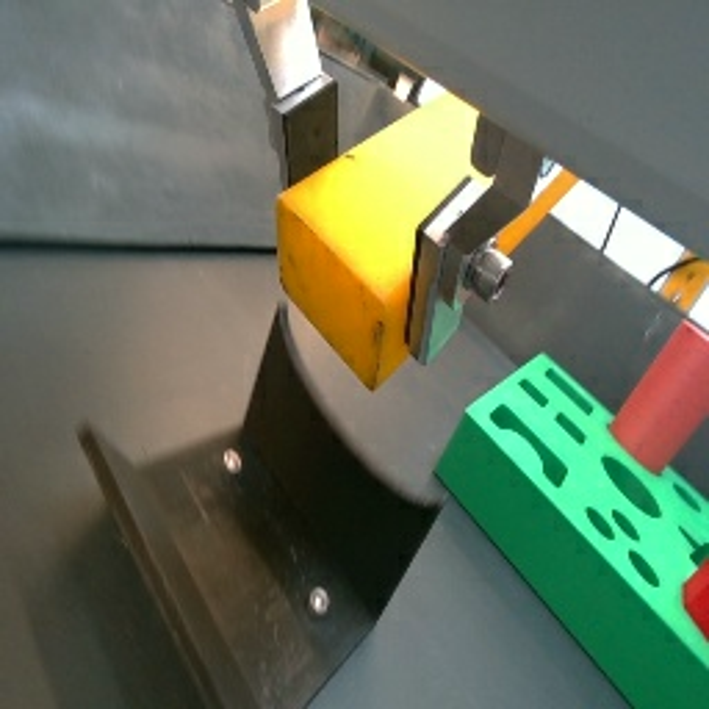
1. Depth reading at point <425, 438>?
0.369 m
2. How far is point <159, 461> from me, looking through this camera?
0.228 m
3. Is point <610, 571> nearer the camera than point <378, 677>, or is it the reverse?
Point <378, 677>
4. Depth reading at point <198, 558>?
0.202 m
